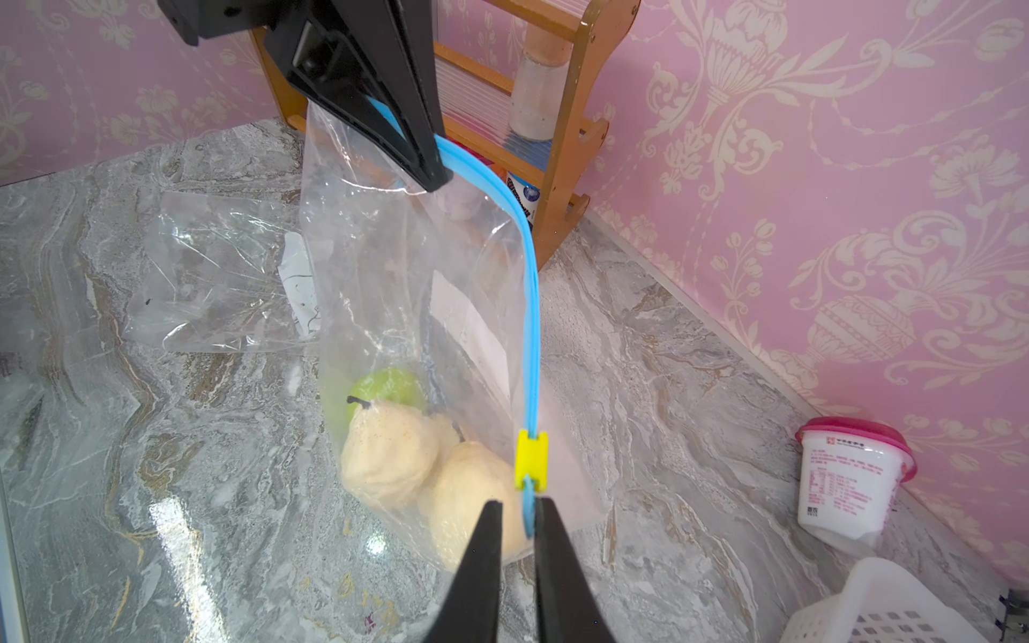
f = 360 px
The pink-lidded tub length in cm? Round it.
13 centimetres

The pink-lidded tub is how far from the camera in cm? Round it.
37 centimetres

